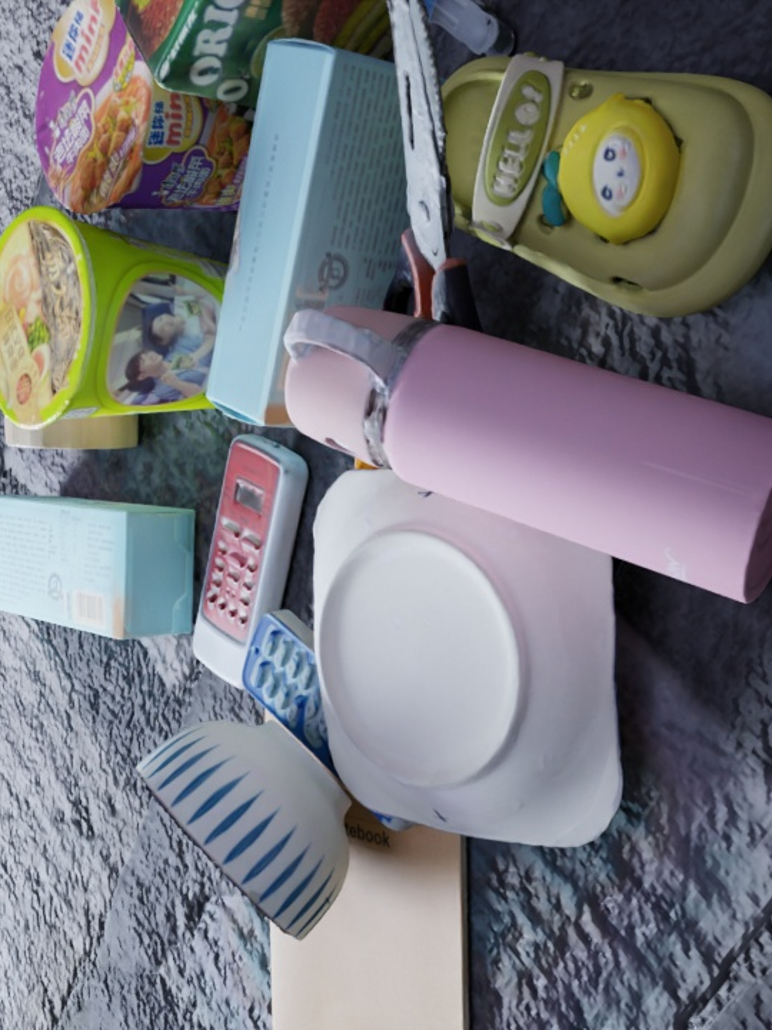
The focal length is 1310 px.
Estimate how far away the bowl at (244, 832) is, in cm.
64.2
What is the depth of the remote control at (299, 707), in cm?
64.6
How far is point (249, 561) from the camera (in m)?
0.706
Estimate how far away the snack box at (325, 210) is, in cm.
61.9
